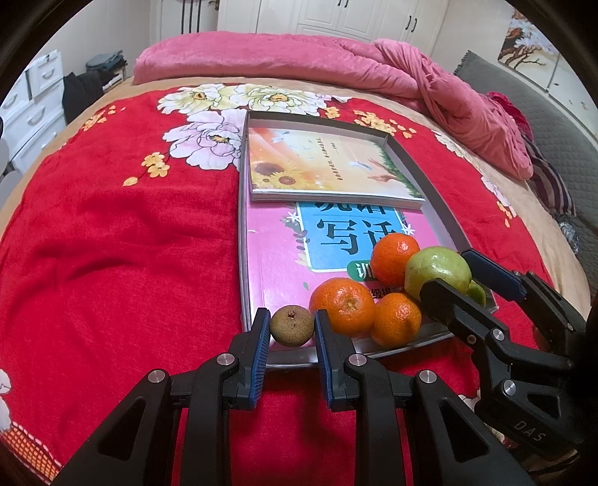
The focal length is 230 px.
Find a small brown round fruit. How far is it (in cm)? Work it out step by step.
Location: (291, 323)
Endpoints: (292, 305), (292, 347)
Span in pixels = 347 - 305 = 42 px
Physical span ~ 2.1 cm
Depth = focal length * physical span / span in pixels = 230 * 2.1 / 42 = 11.5 cm
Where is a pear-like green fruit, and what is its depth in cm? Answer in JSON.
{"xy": [434, 262], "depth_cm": 12.2}
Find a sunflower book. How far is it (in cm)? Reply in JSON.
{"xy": [291, 164], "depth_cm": 23.5}
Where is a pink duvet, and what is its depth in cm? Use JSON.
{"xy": [393, 70], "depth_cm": 52.6}
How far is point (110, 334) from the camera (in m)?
0.118
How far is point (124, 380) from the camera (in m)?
0.102
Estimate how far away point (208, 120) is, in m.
0.273
